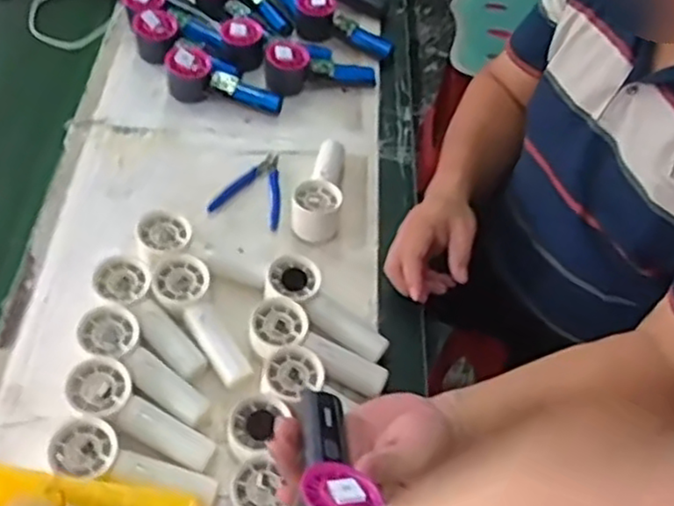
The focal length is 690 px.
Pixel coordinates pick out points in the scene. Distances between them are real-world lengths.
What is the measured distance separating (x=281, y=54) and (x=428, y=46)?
1.284 meters

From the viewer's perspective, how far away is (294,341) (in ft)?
2.285

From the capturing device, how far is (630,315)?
75.1cm

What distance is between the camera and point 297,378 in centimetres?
65.9

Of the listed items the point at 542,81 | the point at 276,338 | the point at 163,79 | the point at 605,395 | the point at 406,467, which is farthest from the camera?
the point at 163,79

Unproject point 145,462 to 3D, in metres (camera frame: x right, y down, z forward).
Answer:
(-0.174, 0.190, 0.637)

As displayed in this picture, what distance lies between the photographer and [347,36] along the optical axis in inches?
39.72

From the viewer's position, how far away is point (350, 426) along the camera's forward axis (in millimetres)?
581

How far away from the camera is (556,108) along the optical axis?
77.4cm

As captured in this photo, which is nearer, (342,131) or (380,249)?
(380,249)

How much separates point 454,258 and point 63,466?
16.82 inches

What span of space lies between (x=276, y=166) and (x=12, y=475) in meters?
0.461

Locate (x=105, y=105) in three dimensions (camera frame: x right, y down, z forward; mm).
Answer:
(-295, -188, 903)

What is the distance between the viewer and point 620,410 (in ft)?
2.021

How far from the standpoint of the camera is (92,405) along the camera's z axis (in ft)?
2.116

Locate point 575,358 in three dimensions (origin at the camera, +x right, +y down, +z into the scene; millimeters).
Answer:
(226, 100, 647)

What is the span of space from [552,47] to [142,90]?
1.677 feet

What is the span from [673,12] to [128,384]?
0.578 m

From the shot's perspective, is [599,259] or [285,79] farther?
[285,79]

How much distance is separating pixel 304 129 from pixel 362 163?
9.7cm

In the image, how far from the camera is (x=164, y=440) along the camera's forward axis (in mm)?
649

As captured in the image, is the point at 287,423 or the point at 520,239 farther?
the point at 520,239

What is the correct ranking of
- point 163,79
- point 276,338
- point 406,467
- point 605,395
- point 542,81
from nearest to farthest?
point 406,467 → point 605,395 → point 276,338 → point 542,81 → point 163,79
